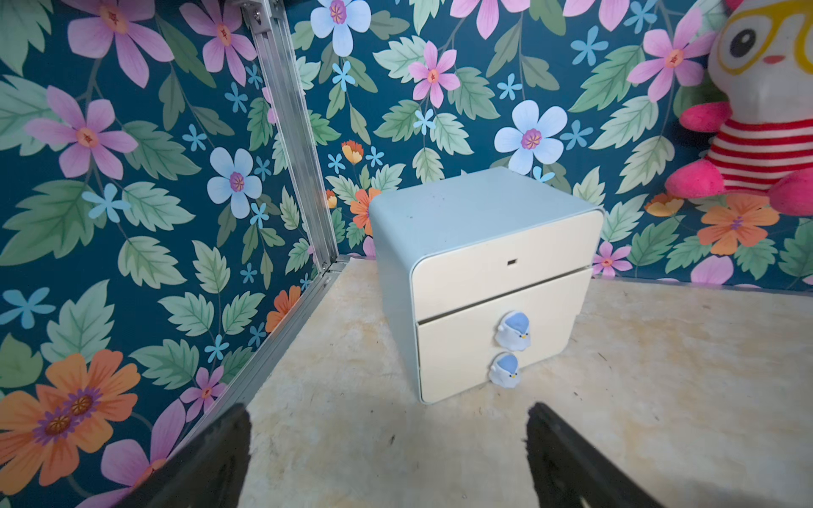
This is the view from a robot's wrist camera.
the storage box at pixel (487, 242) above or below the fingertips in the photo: above
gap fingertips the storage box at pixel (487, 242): 14.5 cm
